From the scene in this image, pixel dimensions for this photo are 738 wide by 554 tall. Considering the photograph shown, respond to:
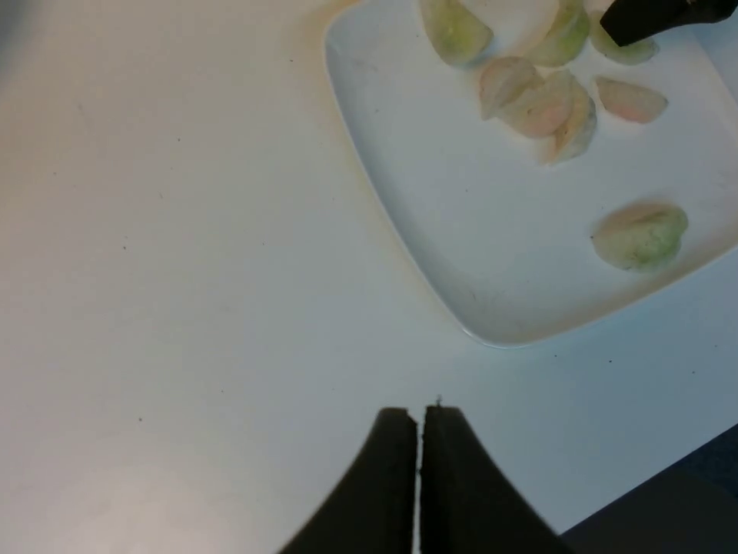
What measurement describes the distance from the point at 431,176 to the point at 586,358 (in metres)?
0.14

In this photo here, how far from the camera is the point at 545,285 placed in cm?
40.8

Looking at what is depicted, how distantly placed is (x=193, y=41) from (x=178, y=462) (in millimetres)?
246

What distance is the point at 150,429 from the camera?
14.56 inches

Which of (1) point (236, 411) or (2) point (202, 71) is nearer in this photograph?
(1) point (236, 411)

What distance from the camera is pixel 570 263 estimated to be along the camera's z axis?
0.41 meters

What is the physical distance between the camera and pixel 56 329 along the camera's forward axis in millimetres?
379

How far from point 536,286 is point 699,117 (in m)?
0.17

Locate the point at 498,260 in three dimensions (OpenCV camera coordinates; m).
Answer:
(0.077, -0.010, 0.409)

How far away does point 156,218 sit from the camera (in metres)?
0.40

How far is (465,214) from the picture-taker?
16.31 inches

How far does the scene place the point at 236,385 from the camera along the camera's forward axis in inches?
14.94

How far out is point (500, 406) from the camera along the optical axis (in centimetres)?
39.0

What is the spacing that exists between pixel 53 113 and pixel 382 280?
210mm

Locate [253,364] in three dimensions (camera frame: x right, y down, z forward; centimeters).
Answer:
(-6.3, 4.8, 38.3)

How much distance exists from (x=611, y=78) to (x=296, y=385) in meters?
0.28

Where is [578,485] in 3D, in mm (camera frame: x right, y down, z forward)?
(117, 117, 383)

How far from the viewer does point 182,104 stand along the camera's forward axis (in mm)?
418

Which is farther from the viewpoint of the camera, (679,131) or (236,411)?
(679,131)

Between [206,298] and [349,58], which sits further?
[349,58]

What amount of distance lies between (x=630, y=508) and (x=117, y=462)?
0.926ft
